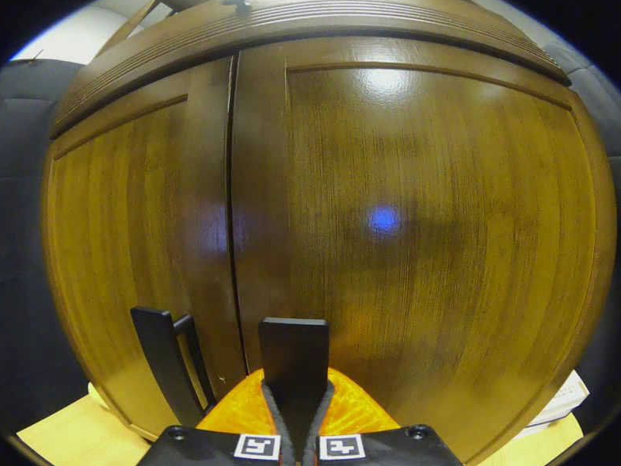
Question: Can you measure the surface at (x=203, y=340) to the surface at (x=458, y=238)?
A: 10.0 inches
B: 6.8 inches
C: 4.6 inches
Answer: B

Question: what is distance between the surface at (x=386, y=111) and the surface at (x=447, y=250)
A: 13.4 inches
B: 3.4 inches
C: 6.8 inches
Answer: B

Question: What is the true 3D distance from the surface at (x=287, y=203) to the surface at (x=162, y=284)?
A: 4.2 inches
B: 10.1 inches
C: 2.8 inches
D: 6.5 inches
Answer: A

